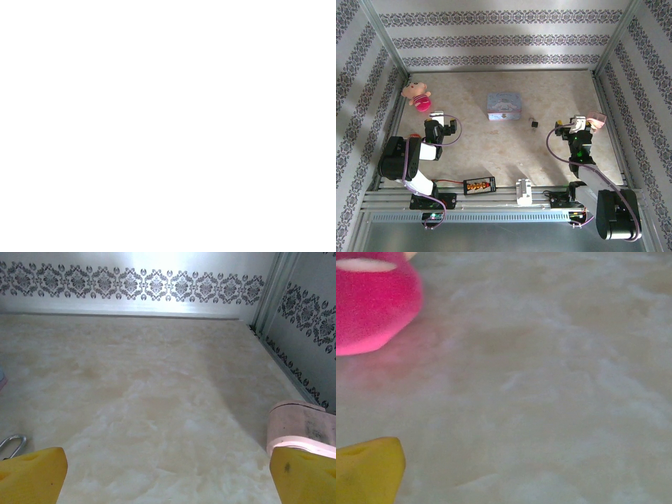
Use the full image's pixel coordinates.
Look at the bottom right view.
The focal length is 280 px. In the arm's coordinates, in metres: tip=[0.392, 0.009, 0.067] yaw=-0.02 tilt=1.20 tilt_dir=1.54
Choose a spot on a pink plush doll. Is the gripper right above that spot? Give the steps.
Pink plush doll: at (358, 307)
Spot straight below the gripper: (543, 499)
Gap right in the image ≈ -0.112 m
Gap up in the image ≈ 0.092 m
Image right, in the arm's axes = (cos(yaw), sin(yaw)) = (cos(-0.02), sin(-0.02)) = (1.000, -0.020)
Image up, in the arm's axes = (-sin(yaw), cos(yaw)) = (0.020, 1.000)
Move = gap right * image right + gap up * image up = -0.112 * (1.000, -0.020) + 0.092 * (0.020, 1.000) = (-0.110, 0.094) m
New position = tip + move = (0.392, 0.009) + (-0.110, 0.094) = (0.282, 0.103) m
Length of the move = sqrt((-0.110)^2 + 0.094^2) = 0.145 m
Lined up (within 0.02 m)? 0.145 >= 0.02, so no
